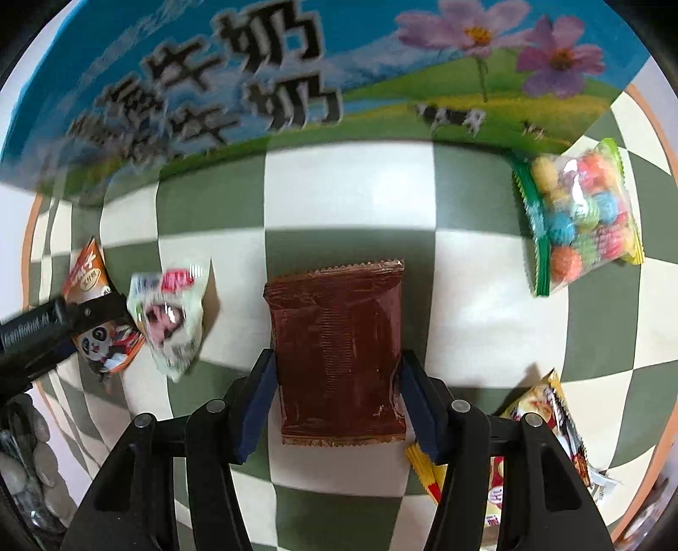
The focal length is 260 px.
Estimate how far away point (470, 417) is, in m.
0.067
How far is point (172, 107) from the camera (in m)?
0.102
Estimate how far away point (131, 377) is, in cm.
20.2
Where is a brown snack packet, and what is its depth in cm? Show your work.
Position in the image: (339, 352)
Edges: (277, 362), (400, 350)
Span in pixels = √((400 - 277)² + (362 - 350)²) = 124 px
True span ≈ 5.6 cm
Distance from the camera = focal length × true span / span in pixels = 260 × 5.6 / 124 = 11.7 cm
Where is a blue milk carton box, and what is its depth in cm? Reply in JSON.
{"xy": [263, 72], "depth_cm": 9.2}
